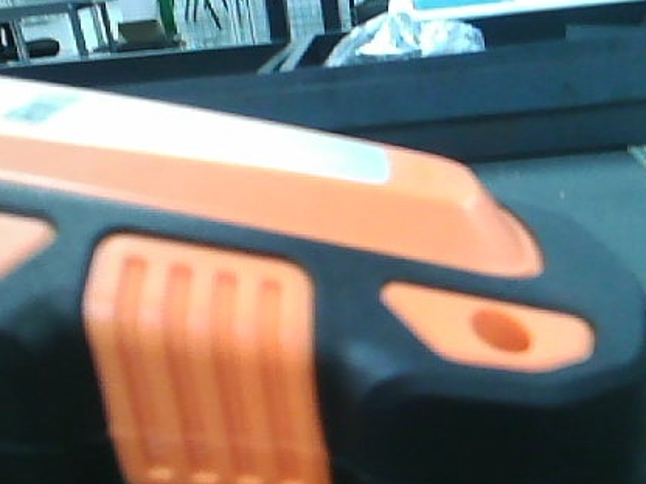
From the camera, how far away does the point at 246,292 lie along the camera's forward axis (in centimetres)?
7.2

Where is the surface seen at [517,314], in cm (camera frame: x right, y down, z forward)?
(1.9, 0.7, 7.5)

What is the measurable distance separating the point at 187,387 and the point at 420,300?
2.3 cm

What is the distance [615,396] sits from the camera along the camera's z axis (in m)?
0.07

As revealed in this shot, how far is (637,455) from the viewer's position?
0.07 meters

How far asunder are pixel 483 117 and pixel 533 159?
0.06m

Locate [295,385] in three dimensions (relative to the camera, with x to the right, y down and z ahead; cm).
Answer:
(-0.3, 1.3, 6.9)

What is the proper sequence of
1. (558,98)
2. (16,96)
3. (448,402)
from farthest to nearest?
(558,98)
(16,96)
(448,402)

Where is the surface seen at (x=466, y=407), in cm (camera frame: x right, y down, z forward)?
(1.2, 1.4, 6.6)

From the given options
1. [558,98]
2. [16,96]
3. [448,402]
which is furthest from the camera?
[558,98]

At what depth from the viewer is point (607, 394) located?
0.07m

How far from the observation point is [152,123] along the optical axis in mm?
97

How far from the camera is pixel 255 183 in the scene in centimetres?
8.4

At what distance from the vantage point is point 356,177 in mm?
89

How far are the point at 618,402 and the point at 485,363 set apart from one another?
1.3cm

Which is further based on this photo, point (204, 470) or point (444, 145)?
point (444, 145)

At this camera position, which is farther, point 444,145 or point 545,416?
point 444,145

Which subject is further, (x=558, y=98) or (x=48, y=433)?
(x=558, y=98)

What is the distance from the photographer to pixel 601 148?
0.66 m

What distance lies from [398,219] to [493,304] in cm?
1.5

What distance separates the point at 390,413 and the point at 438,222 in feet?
0.09

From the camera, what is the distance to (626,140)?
2.153 feet
